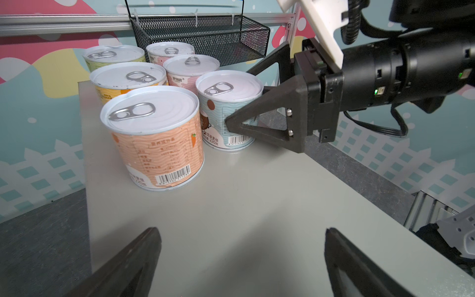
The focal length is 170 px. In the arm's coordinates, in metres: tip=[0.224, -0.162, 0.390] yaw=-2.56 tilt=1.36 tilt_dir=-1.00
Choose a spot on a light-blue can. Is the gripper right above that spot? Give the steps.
Light-blue can: at (229, 87)
Where the gripper would land: (236, 262)
Error right in the image ≈ -0.012 m
Error up in the image ≈ 0.135 m
Image right, in the arm's axes = (cos(yaw), sin(yaw)) = (cos(-2.56), sin(-2.56)) = (-0.836, -0.549)
Image up, in the arm's axes = (-sin(yaw), cos(yaw)) = (0.549, -0.836)
Move = error right · image right + error up · image up = -0.012 · (-0.836, -0.549) + 0.135 · (0.549, -0.836) = (0.084, -0.106) m
Goal = tip + move = (0.224, -0.162) + (0.084, -0.106) = (0.308, -0.268) m
Length of the move = √(0.084² + (-0.106)²) = 0.135 m
Lined up (within 0.02 m)? 0.135 ≥ 0.02, so no
